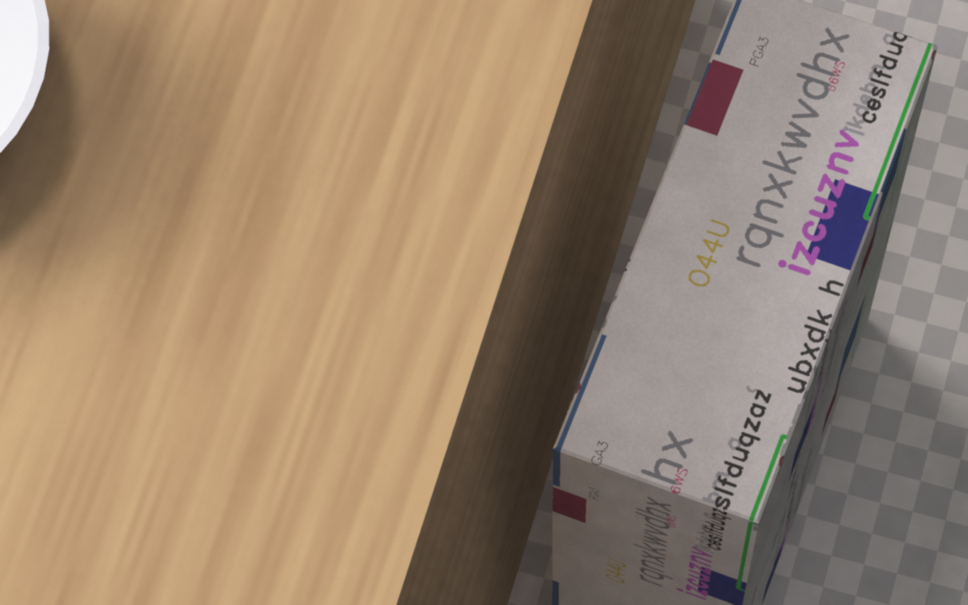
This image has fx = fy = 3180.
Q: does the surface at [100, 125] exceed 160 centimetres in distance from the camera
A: nope
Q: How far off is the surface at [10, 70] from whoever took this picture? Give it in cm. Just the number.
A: 84.3
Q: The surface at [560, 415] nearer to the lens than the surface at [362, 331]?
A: nope
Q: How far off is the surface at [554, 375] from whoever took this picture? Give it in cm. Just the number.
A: 103.5
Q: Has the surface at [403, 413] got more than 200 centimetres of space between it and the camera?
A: nope
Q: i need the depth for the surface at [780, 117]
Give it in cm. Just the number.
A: 91.6
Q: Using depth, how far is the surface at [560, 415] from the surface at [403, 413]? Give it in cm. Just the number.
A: 27.9
